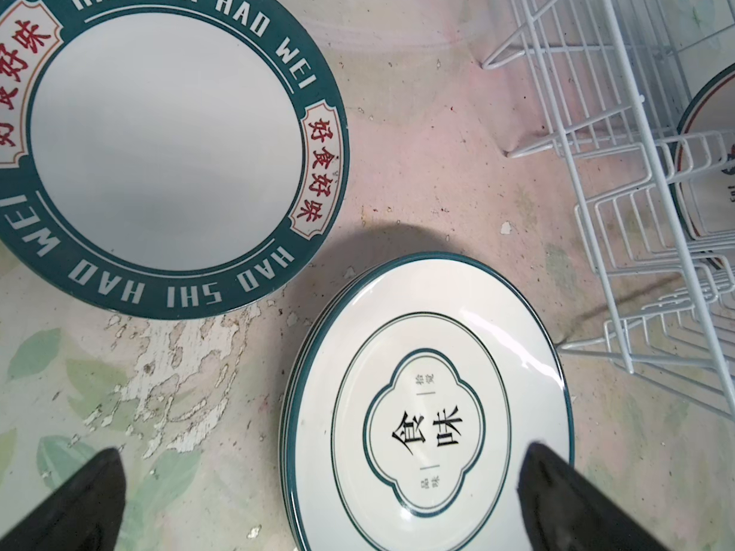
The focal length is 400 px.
the plate at (153,118) offset from the fingertips along pointing direction	6.2 inches
the plate at (153,118) horizontal side vs hand	left
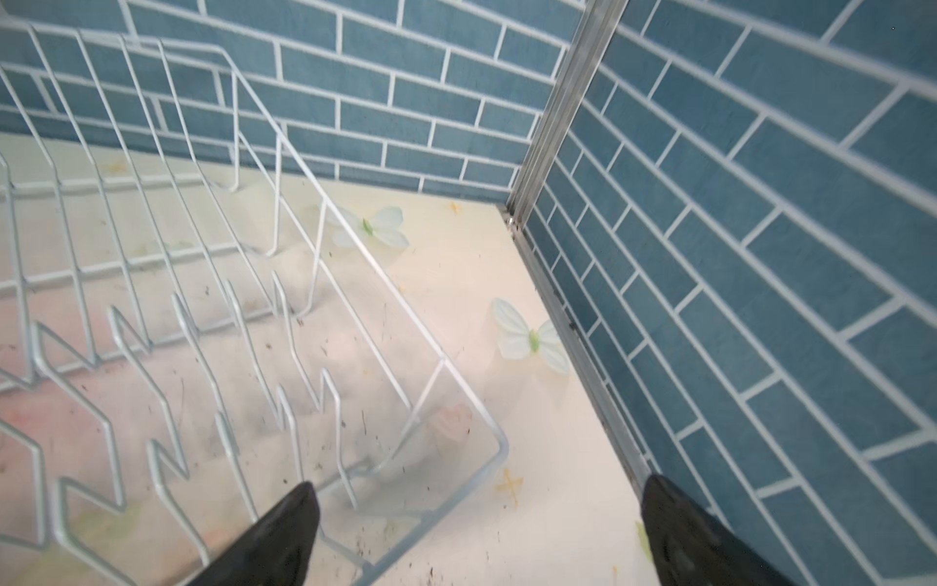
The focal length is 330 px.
the dish rack at (141,320) offset from the fingertips along pointing direction	6.5 inches
the dish rack at (141,320) horizontal side vs hand	left
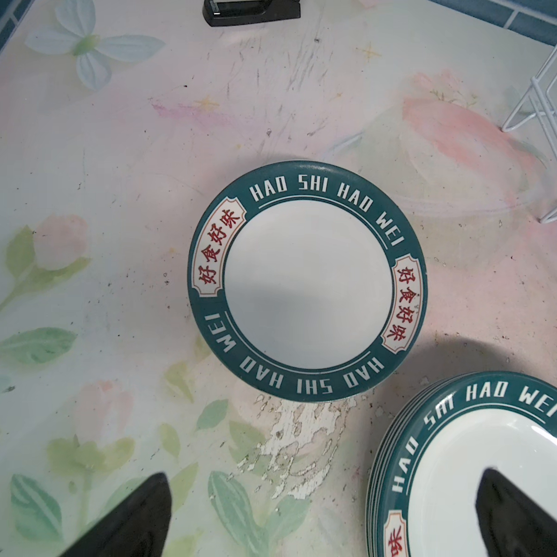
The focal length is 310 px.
the HAO WEI plate at (307,269) offset from the fingertips along pointing direction	7.1 inches
